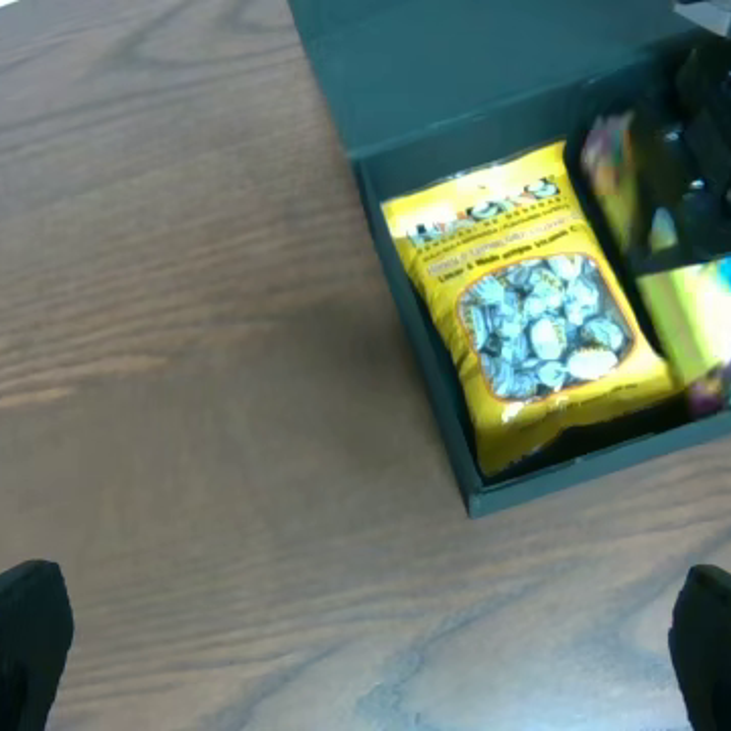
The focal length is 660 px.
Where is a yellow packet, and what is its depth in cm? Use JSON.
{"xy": [559, 366], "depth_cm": 33.5}
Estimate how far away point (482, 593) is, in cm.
33.7
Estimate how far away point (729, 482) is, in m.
0.34
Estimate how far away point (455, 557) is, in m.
0.34
